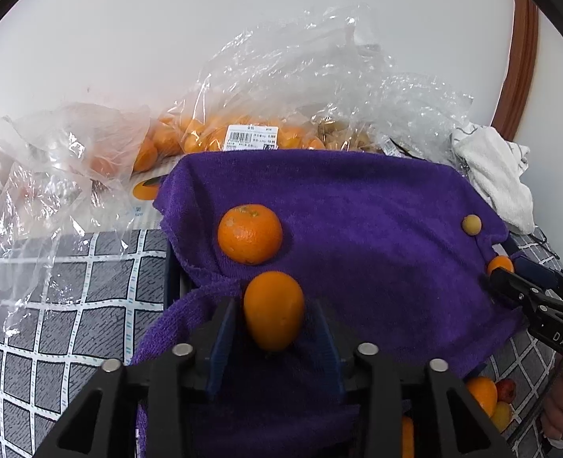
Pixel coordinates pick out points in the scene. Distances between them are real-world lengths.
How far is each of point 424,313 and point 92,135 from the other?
0.320 m

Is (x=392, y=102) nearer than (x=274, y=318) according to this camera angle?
No

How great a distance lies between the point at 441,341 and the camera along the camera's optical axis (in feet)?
0.423

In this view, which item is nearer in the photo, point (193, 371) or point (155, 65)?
point (193, 371)

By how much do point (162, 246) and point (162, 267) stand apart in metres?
0.017

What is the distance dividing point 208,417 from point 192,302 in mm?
56

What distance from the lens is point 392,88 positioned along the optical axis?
0.290 m

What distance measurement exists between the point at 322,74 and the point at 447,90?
0.195 metres

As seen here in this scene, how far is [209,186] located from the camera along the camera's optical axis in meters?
0.193

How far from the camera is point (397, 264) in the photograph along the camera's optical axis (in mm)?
175

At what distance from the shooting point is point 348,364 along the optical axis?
0.067 meters

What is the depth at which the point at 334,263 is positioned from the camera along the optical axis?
0.168 m

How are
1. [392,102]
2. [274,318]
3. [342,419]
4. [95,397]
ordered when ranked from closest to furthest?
1. [95,397]
2. [342,419]
3. [274,318]
4. [392,102]

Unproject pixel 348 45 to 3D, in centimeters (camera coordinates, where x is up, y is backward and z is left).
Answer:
(27.2, -27.6, -10.0)

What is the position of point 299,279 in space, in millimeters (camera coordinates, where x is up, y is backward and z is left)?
(-32, -155, -12)

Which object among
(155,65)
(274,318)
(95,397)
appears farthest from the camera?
(155,65)

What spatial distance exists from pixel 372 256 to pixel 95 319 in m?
0.200

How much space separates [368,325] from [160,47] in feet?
1.257

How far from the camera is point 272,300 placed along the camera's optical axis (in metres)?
0.113

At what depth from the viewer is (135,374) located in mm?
60

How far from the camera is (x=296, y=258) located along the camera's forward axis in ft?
0.550

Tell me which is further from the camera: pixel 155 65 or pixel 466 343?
pixel 155 65

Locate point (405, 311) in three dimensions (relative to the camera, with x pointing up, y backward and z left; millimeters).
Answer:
(-55, -146, -86)
